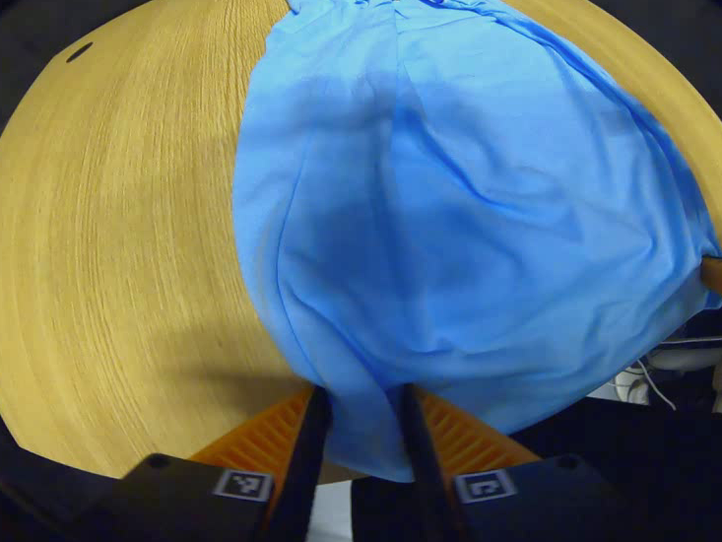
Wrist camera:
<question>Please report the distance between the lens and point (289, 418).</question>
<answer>11.3 centimetres</answer>
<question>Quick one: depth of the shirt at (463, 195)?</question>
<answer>15.3 centimetres</answer>
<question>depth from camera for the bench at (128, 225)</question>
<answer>15.2 centimetres</answer>
